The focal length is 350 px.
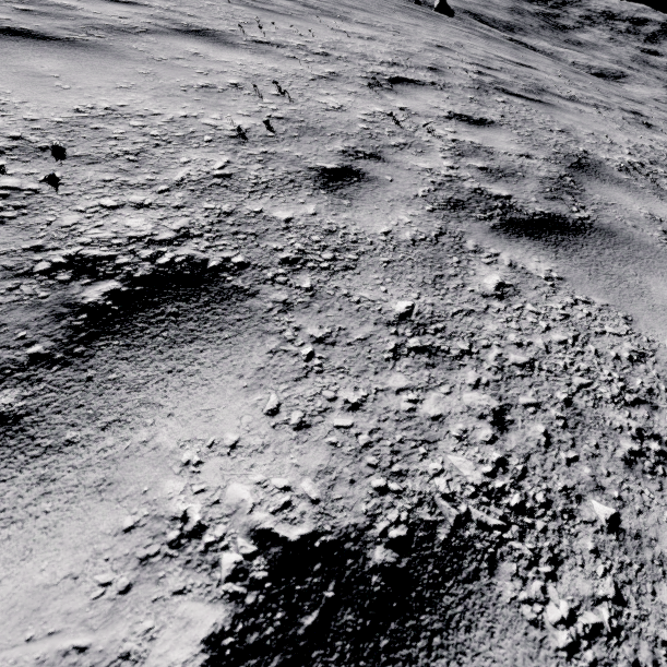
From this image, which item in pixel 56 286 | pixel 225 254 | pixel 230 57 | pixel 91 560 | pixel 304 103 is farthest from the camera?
pixel 230 57

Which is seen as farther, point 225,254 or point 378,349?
point 225,254

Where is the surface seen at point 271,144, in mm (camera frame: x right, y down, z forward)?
(-381, -1159, 2154)

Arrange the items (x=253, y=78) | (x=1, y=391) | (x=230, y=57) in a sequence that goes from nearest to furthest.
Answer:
(x=1, y=391) < (x=253, y=78) < (x=230, y=57)

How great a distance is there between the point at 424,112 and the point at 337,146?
5.02ft

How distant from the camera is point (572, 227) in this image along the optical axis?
7.57 ft

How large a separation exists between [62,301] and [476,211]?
2126 millimetres

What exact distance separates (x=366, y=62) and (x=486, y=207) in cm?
324

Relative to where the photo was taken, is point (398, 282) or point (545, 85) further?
point (545, 85)

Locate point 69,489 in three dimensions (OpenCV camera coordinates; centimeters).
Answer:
(-58, 34, 77)

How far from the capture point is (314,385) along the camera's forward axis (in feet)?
3.53

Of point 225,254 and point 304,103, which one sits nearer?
point 225,254

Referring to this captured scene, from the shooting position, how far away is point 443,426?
3.52 feet

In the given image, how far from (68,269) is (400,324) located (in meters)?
1.17

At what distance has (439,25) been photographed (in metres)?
11.3

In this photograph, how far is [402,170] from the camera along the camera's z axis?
2.31 m

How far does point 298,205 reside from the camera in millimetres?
1744

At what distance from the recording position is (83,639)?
62 centimetres

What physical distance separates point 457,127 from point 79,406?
3.63 meters

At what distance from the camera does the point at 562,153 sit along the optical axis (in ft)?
11.3

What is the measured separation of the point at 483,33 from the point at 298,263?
2038 cm

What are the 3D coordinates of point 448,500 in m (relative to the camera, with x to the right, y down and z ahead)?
(0.30, 0.44, 0.92)

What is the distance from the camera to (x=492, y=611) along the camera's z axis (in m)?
0.77
